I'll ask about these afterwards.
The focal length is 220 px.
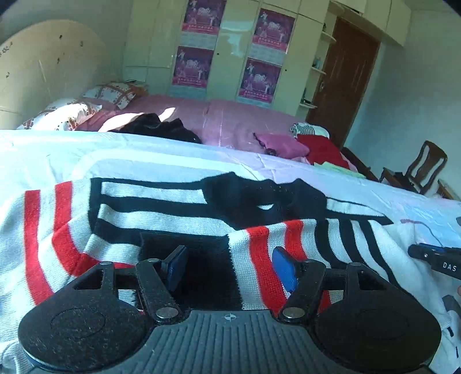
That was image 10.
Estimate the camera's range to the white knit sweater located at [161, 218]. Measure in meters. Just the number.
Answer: 0.186
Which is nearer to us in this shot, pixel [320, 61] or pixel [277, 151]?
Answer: pixel [277, 151]
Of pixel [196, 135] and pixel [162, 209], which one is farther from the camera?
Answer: pixel [196, 135]
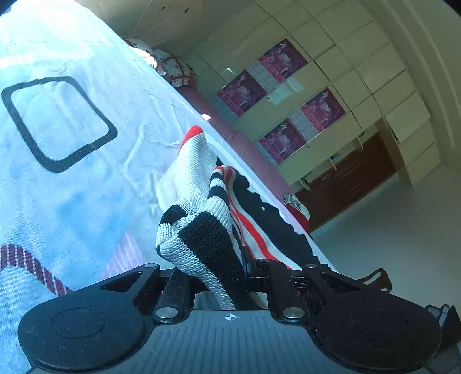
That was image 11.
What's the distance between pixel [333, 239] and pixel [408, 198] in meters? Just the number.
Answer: 1.449
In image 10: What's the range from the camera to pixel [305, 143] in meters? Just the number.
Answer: 1.146
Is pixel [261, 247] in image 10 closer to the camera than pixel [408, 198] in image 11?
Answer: yes
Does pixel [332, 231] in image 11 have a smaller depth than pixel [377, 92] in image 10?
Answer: no
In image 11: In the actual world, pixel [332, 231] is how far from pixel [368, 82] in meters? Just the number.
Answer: 2.457
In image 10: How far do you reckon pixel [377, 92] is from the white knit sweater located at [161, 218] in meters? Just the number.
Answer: 3.577
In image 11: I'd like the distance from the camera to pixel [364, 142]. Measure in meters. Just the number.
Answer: 2.749
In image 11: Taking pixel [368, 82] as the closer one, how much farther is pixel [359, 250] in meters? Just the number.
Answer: 0.742
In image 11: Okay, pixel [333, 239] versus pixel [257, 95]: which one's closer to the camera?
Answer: pixel [257, 95]
